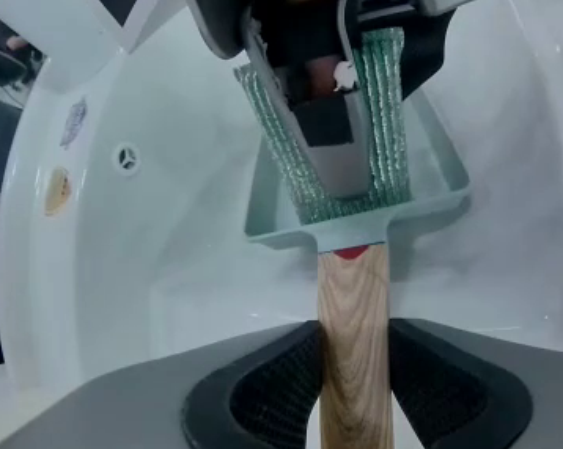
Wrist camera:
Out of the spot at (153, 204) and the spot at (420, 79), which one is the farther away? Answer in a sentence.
Of the spot at (153, 204) and the spot at (420, 79), the more remote from the camera is the spot at (153, 204).
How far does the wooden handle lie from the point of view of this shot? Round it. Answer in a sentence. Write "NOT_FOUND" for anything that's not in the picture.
Measured from the camera, the wooden handle is 10 cm away.
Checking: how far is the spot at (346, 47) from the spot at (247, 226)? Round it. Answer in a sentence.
distance from the spot at (346, 47) to the spot at (247, 226) is roughly 12 cm
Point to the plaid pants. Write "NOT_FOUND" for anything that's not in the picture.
NOT_FOUND
